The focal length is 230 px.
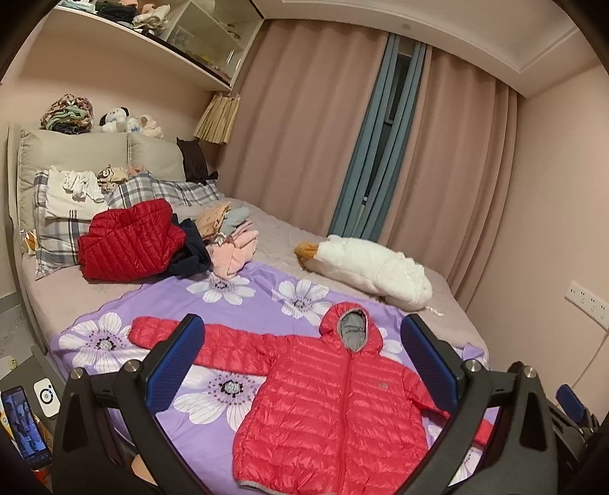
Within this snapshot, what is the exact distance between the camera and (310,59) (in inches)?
52.94

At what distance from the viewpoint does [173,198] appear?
1.053m

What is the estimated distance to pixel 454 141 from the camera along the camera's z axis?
1265 millimetres

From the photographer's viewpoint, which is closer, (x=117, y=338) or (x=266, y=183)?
(x=117, y=338)

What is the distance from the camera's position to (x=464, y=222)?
136.2cm

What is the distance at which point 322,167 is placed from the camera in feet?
5.003

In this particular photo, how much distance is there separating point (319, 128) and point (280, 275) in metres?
1.117

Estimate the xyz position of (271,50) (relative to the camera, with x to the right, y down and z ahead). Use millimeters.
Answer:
(-281, -1601, 1369)

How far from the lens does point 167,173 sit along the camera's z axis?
112.6 cm

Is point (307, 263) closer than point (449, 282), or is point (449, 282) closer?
point (307, 263)

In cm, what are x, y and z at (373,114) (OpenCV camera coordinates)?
(45.8, -90.9, 135.5)

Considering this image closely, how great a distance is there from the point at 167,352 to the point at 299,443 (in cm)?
34.9

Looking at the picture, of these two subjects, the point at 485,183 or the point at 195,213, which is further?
the point at 485,183

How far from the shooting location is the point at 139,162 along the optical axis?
3.138 feet

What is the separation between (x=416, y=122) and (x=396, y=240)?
841 millimetres

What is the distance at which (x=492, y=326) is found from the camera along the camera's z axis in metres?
1.067

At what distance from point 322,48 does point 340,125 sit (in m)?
0.709

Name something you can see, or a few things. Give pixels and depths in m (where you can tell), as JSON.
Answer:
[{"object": "purple flowered sheet", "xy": [160, 301], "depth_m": 0.566}, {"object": "folded dark-red puffer", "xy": [129, 240], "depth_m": 0.550}, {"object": "bed", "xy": [274, 227], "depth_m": 1.400}, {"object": "phone", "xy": [24, 427]}, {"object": "navy garment", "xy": [190, 251], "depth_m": 0.736}]
